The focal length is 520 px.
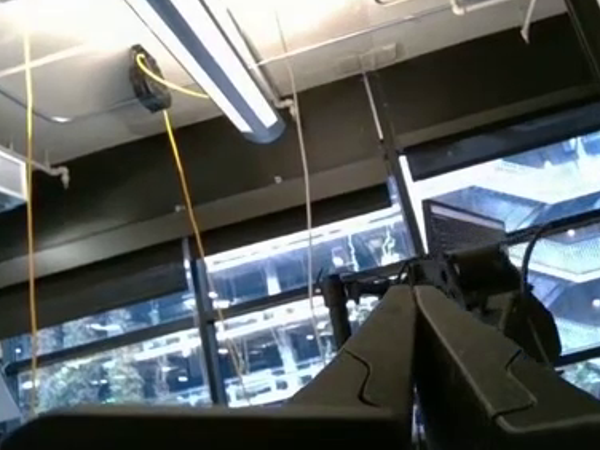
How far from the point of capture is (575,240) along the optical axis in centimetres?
330.7

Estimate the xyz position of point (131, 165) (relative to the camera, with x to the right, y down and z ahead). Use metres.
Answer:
(-1.151, -0.413, 3.677)

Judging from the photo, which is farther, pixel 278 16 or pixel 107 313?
pixel 107 313

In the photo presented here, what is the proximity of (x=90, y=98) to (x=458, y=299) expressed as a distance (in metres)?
3.08

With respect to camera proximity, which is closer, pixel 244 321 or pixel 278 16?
pixel 278 16

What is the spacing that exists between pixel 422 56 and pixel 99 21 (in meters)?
1.99

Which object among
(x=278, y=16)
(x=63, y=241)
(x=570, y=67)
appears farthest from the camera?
(x=63, y=241)

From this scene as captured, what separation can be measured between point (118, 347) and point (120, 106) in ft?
5.27

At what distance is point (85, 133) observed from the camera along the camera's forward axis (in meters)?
3.47

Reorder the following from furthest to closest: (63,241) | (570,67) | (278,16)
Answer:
(63,241) > (570,67) > (278,16)

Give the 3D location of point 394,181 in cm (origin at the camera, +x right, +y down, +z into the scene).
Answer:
(62.9, -28.9, 336.7)

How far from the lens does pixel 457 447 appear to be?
0.07 m

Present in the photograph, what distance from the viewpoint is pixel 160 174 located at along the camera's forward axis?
363.1 centimetres

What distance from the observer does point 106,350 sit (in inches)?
143.64

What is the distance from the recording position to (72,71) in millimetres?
2945

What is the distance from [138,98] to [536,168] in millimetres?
2590

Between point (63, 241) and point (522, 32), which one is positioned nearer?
point (522, 32)

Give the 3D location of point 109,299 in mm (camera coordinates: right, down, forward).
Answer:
(-1305, 512, 3696)

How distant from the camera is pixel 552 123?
11.050ft

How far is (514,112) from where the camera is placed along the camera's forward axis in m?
3.29

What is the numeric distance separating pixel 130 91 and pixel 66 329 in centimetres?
171.2

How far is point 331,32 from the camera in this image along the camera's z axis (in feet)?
9.93

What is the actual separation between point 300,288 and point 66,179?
1.79 m
